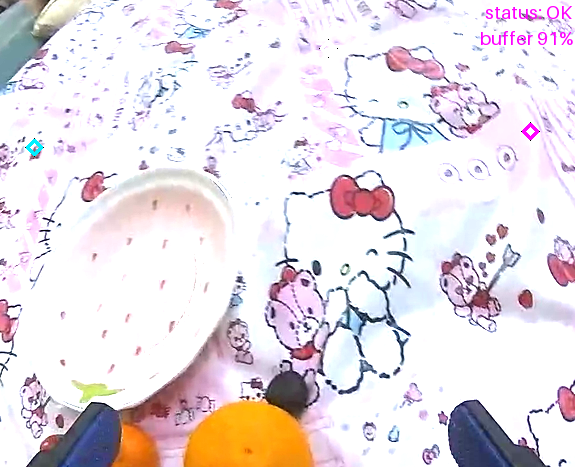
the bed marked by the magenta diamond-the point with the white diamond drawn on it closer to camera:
the bed marked by the magenta diamond
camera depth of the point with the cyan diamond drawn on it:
17.5 inches
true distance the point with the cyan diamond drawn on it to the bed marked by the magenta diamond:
21.0 inches
